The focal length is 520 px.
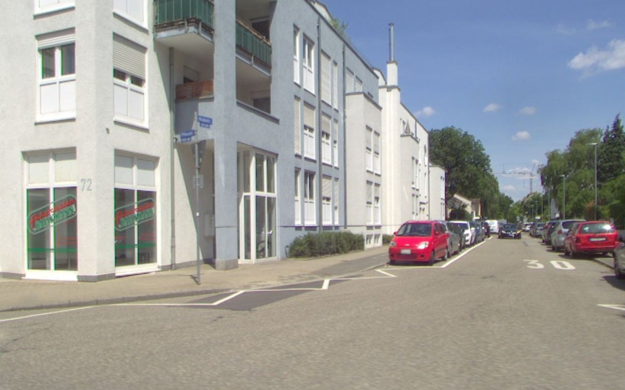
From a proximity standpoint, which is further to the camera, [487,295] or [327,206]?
[327,206]

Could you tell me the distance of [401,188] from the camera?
39.8m

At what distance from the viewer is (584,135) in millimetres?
74275

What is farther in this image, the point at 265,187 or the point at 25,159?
the point at 265,187

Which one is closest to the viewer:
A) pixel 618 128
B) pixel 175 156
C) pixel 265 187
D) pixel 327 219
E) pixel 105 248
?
pixel 105 248

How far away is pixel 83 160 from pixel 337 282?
722 centimetres

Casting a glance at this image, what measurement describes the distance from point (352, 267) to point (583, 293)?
7.49m

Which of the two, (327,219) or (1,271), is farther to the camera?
(327,219)

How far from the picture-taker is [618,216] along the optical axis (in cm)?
3288

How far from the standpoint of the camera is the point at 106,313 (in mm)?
9067

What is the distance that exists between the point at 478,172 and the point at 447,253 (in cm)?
5068

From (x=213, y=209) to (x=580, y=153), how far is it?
6668cm

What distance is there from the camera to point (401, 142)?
3999 cm

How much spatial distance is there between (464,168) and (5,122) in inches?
2370

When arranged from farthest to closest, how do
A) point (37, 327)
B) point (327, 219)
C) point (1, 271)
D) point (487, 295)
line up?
point (327, 219) → point (1, 271) → point (487, 295) → point (37, 327)

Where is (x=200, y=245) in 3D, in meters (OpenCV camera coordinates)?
(-3.78, 1.61, 17.35)

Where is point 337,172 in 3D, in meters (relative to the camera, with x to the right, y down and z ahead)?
(1.21, -1.05, 25.97)

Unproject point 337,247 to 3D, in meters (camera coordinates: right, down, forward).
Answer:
(1.05, 2.17, 22.43)

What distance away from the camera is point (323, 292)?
11.5 m

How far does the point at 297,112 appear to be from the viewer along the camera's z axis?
69.9 ft

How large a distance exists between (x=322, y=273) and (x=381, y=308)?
6.58 meters

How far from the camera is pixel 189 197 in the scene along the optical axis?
16.9 metres

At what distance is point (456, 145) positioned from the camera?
221 feet
